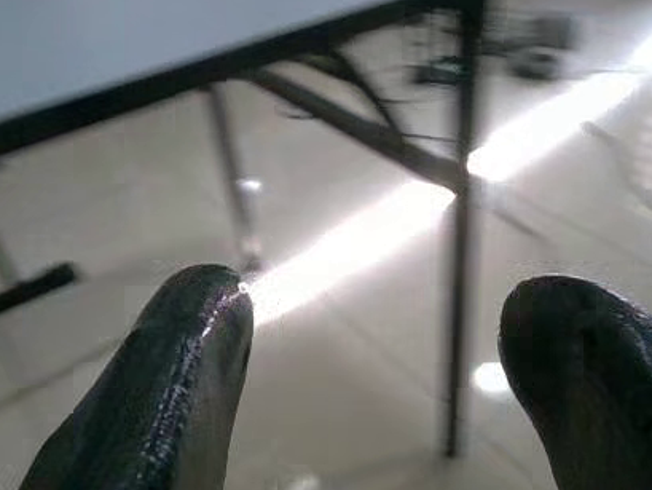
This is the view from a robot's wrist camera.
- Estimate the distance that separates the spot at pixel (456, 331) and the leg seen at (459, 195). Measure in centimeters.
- They're about 17.9 cm apart.
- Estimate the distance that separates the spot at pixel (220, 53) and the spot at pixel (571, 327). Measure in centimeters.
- They're about 33.2 cm apart.
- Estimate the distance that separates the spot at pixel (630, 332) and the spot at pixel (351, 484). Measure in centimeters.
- They're about 88.6 cm apart.
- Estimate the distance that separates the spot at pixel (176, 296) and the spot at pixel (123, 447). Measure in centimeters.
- They're about 3.0 cm apart.
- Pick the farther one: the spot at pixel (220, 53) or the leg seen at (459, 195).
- The leg seen at (459, 195) is the farther one.
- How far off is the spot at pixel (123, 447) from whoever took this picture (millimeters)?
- The depth is 60 mm.
